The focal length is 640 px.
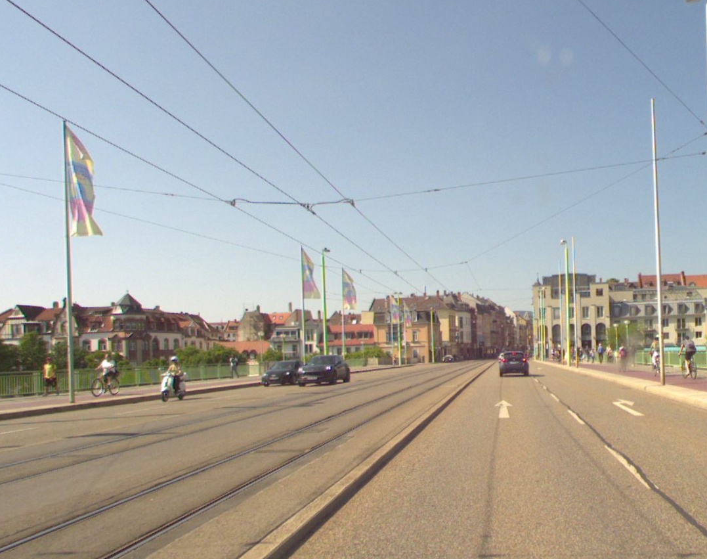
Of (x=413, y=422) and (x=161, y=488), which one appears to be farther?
(x=413, y=422)

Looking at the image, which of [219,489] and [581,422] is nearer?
[219,489]

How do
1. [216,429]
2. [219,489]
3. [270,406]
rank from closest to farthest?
[219,489]
[216,429]
[270,406]

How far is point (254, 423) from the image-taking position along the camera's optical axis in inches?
558

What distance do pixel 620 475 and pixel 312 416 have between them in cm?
917

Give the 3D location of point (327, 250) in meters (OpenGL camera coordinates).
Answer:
(-1.61, 2.34, -57.76)

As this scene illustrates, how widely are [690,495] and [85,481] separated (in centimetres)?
695

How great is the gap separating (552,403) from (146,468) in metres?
11.2

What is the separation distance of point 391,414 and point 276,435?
368cm

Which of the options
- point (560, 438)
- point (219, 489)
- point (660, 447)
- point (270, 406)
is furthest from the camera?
point (270, 406)

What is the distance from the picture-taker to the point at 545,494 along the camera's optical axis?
619 centimetres

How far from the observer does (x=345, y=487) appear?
680 centimetres

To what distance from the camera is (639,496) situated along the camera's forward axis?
5811 millimetres

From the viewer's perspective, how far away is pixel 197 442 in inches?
451

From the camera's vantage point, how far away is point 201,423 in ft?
49.1

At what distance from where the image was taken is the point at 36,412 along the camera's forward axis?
73.9 ft

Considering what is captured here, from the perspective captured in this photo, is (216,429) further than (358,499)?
Yes

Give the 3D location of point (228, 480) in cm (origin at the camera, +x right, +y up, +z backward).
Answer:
(-137, -232, -771)

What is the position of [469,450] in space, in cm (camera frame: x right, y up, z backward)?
(176, -254, -929)

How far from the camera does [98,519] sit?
20.8 ft

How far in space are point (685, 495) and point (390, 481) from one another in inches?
129

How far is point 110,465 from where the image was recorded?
30.8ft

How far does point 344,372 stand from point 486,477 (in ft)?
95.1
